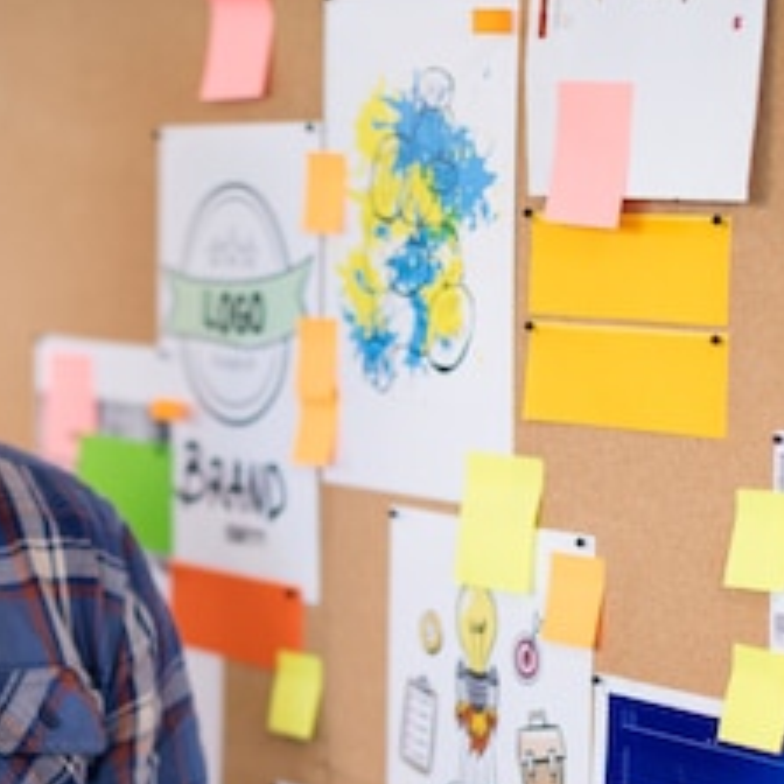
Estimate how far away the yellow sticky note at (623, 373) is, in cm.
166.4
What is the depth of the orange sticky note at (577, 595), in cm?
172.6
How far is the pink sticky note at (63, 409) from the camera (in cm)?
235.7
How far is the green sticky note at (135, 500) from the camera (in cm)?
227.1
